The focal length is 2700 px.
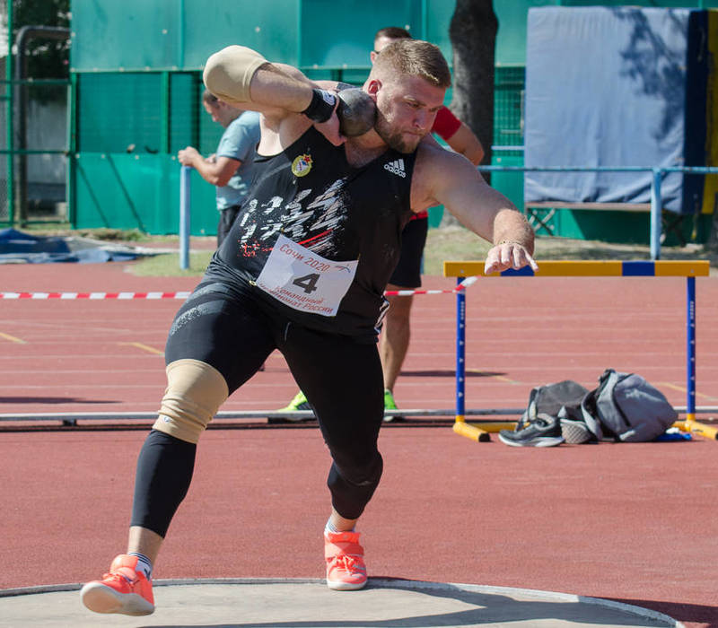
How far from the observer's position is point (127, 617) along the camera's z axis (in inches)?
339

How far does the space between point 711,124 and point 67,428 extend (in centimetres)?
3019

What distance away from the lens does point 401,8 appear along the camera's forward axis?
52.2 meters

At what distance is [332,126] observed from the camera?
8.49m

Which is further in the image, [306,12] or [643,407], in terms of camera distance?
[306,12]

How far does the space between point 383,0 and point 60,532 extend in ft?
136

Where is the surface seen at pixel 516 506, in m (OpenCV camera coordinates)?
(0.75, 0.91, 12.79)

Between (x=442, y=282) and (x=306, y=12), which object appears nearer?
(x=442, y=282)

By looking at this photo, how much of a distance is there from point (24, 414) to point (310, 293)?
8080 millimetres

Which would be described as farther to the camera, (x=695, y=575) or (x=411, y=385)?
(x=411, y=385)

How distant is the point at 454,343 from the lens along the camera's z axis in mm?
25703

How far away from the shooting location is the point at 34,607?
28.6ft

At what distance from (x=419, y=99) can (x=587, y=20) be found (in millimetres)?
37686

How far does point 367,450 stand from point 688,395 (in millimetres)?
7810

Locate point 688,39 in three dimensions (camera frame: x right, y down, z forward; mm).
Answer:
(5418, -4519, 44344)

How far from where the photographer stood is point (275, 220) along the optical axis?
865 centimetres

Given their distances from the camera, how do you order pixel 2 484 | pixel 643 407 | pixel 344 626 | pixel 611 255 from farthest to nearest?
pixel 611 255, pixel 643 407, pixel 2 484, pixel 344 626

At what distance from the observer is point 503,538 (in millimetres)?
11500

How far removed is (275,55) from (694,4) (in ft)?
28.6

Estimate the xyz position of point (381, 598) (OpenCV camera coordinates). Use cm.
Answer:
(8, 98, 924)

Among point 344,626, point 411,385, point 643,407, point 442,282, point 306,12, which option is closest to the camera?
point 344,626

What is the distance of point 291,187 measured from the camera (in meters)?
8.62

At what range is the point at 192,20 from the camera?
5525cm
